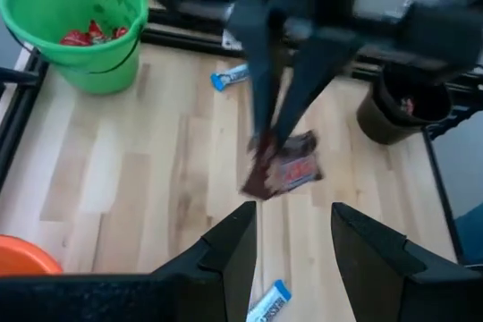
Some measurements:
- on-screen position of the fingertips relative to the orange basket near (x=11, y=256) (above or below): above
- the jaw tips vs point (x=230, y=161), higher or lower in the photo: lower
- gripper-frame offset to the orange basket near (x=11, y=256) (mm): 251 left, 117 down, 124 forward
